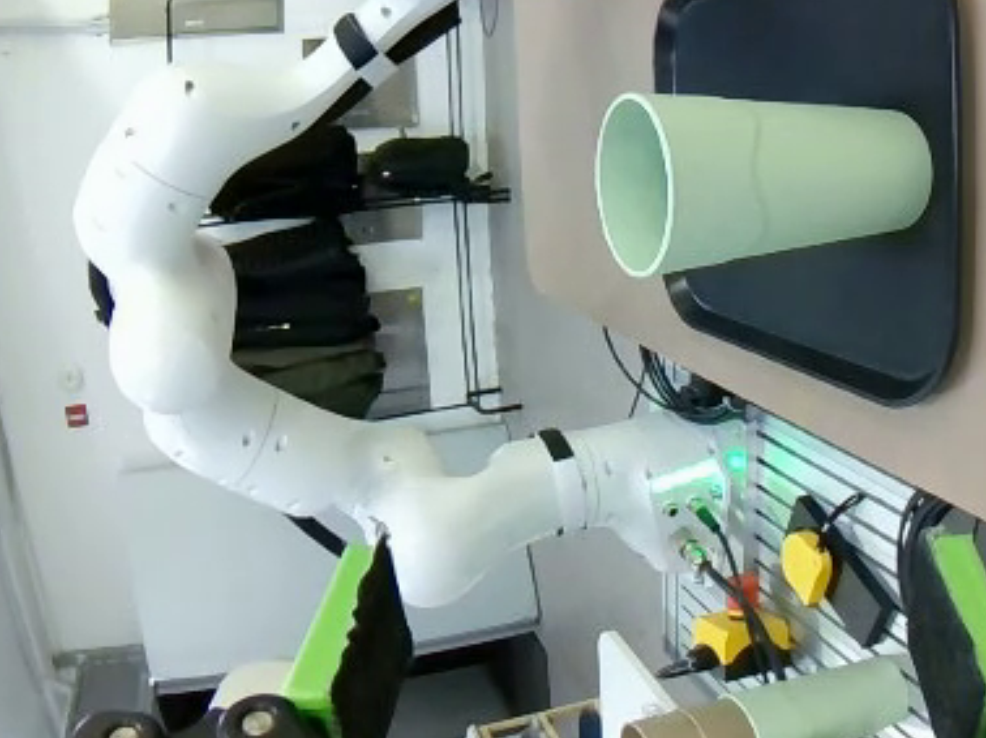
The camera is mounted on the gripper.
I'm about to grab the cup at pixel <708, 178>. How wide is it?
Approximately 2.8 inches.

From where this photo was taken, how far away is the cup at pixel <708, 178>?
Approximately 16.1 inches.

How long is the cup at pixel <708, 178>?
Approximately 6.8 inches.

